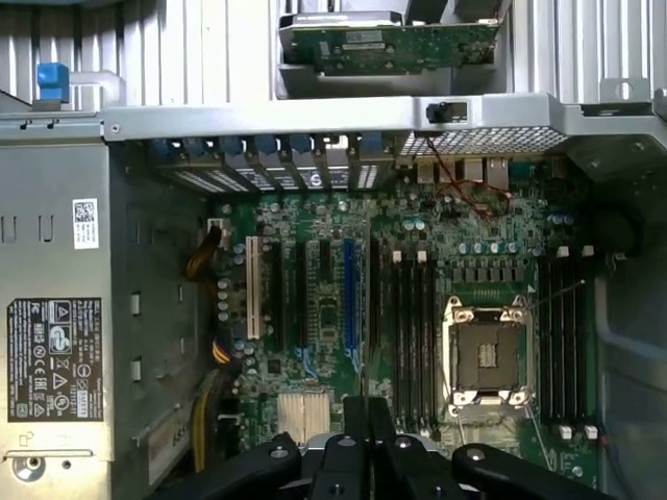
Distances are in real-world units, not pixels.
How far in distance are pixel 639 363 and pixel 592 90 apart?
0.241 m

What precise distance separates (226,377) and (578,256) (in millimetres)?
295

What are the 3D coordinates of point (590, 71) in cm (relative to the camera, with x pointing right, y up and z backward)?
(23.5, 16.7, -36.9)

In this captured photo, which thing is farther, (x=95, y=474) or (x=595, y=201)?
(x=595, y=201)

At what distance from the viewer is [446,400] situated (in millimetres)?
350

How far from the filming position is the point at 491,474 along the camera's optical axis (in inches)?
3.59

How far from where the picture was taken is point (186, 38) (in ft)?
1.243

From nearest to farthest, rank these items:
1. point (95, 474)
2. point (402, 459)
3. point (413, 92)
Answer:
point (402, 459), point (95, 474), point (413, 92)

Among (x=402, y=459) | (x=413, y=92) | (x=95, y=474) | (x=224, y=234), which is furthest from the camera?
(x=413, y=92)

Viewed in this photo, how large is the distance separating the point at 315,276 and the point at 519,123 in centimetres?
20.7

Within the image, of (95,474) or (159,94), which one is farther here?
(159,94)

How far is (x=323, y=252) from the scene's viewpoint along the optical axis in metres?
0.349

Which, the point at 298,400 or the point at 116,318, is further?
the point at 298,400

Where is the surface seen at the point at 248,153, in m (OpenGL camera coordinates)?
(-0.050, 0.061, -0.245)

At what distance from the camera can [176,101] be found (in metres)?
0.378

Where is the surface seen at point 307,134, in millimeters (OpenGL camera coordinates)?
(-14, 69, -234)

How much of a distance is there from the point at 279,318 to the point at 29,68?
0.334 meters

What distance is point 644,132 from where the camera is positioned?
214 millimetres

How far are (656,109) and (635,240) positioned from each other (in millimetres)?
117

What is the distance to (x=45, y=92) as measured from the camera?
8.57 inches

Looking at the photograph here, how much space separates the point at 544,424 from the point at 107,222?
1.197ft

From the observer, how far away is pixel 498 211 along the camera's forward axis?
0.351 m

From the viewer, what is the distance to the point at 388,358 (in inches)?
13.93
